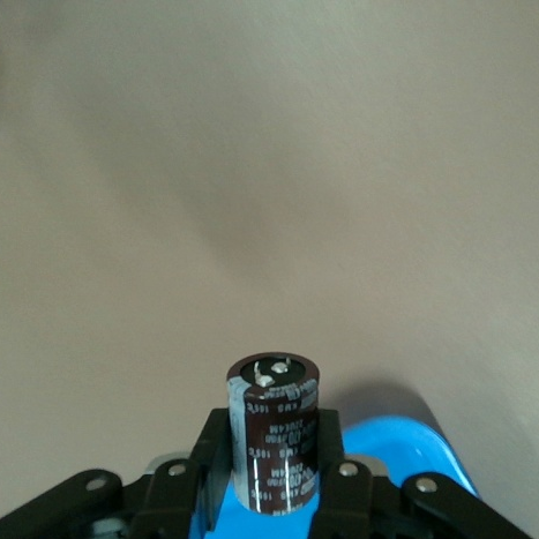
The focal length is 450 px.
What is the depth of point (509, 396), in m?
0.28
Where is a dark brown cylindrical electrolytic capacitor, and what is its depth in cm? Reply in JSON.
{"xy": [271, 433], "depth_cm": 13.5}
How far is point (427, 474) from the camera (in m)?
0.11
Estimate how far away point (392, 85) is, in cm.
25.8
